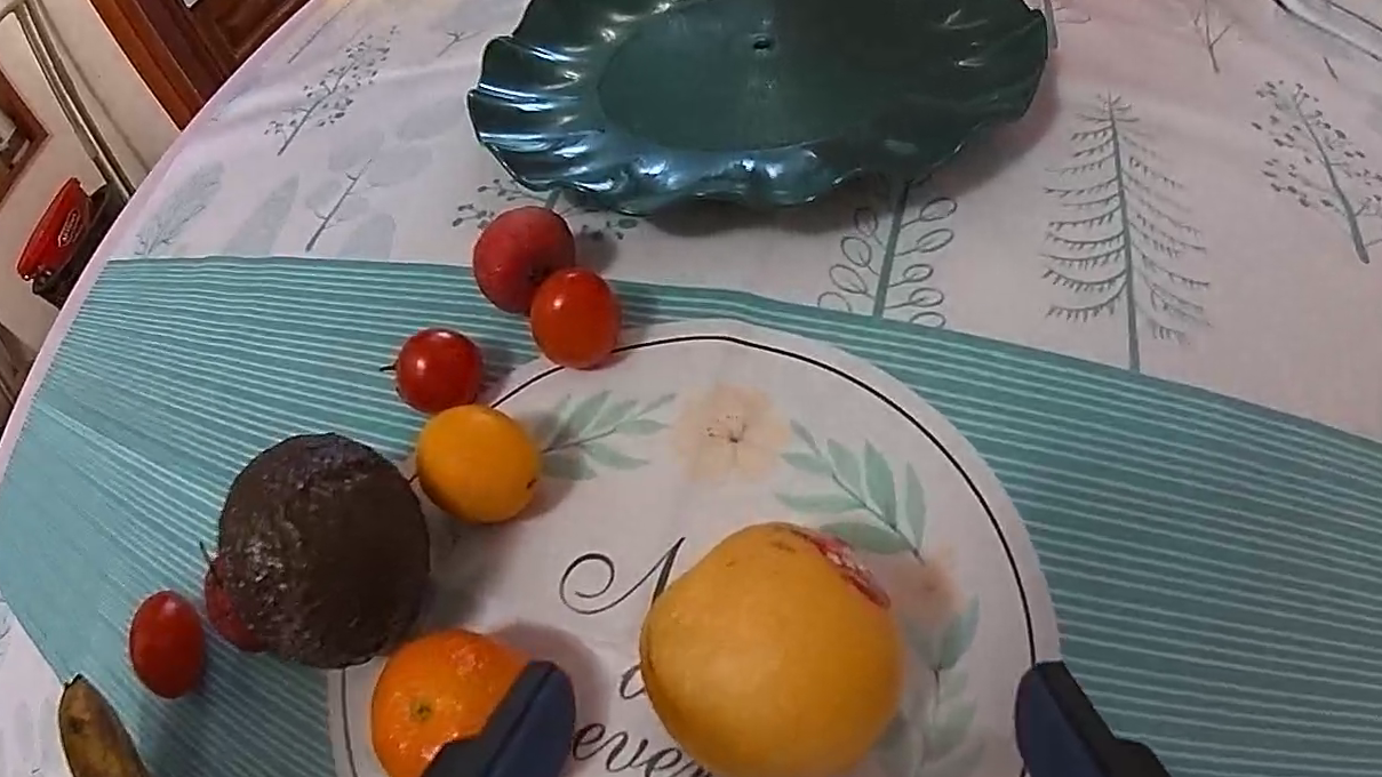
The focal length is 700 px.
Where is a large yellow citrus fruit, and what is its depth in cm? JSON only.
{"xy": [769, 653], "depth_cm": 12.2}
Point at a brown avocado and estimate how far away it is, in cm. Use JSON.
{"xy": [325, 539], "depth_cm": 13.5}
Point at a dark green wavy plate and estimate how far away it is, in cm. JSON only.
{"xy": [776, 59], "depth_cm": 25.4}
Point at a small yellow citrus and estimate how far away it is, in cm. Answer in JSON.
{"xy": [478, 462], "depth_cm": 16.8}
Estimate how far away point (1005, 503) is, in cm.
17.9
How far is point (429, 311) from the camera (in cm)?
22.3
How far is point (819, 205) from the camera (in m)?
0.225
